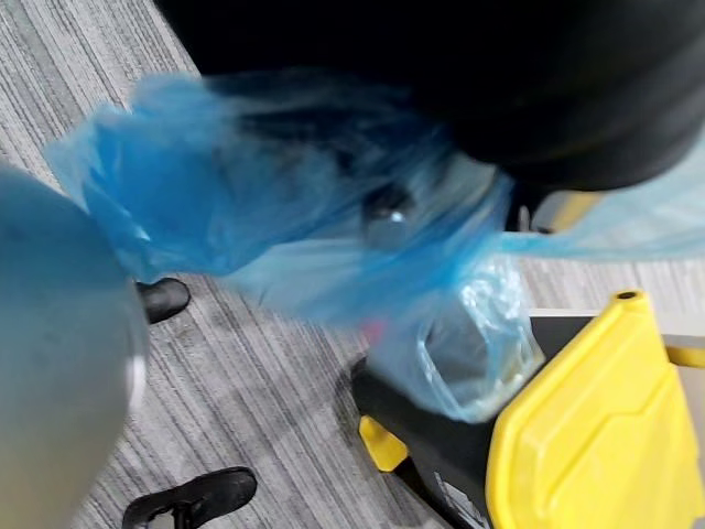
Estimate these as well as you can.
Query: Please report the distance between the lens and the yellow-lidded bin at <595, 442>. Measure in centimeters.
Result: Maybe 31.3 centimeters.
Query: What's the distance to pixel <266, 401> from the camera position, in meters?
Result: About 0.601 meters.
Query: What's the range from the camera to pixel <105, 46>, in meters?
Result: Approximately 0.509 meters.
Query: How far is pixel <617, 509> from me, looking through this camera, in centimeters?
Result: I'd estimate 32.5 centimeters.
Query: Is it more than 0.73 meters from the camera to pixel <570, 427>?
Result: No
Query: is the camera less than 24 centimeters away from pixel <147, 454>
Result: No
